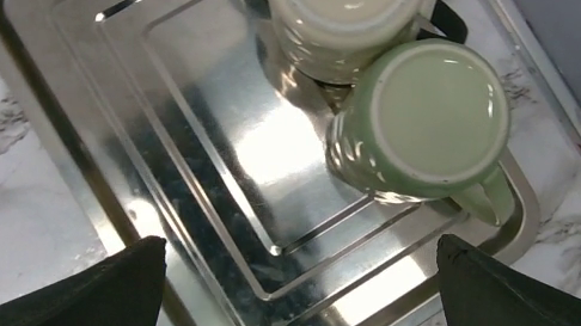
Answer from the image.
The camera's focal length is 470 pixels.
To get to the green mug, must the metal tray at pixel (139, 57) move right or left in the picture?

right

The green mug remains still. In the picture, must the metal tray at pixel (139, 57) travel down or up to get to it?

down

